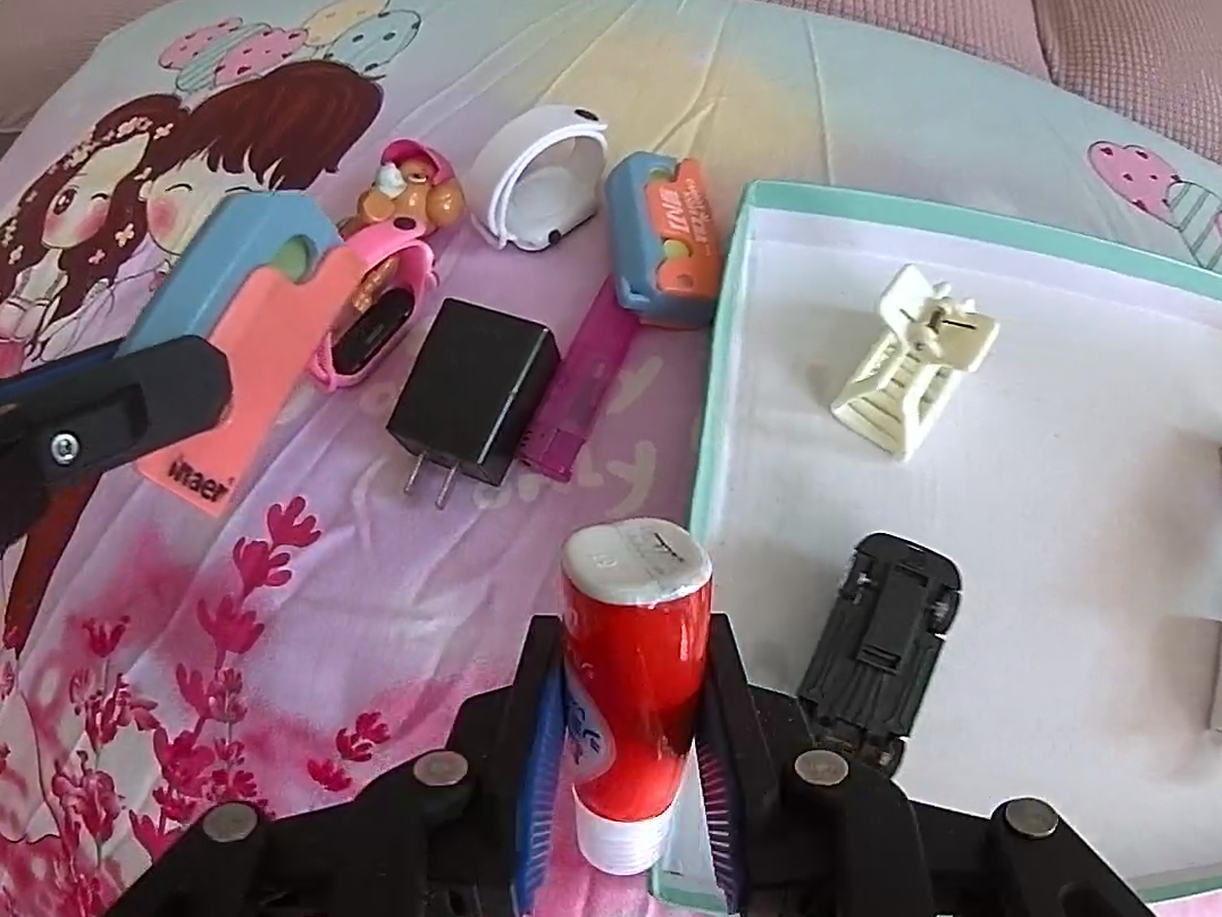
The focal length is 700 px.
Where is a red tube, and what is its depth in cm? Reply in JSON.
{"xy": [637, 664], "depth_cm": 9.5}
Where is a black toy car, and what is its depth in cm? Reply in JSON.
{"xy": [887, 630], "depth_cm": 17.1}
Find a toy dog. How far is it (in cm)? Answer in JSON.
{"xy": [410, 198], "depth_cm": 24.6}
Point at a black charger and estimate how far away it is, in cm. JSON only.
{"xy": [478, 391], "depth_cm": 21.8}
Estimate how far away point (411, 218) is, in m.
0.241
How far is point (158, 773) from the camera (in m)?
0.190
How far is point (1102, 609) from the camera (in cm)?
18.8
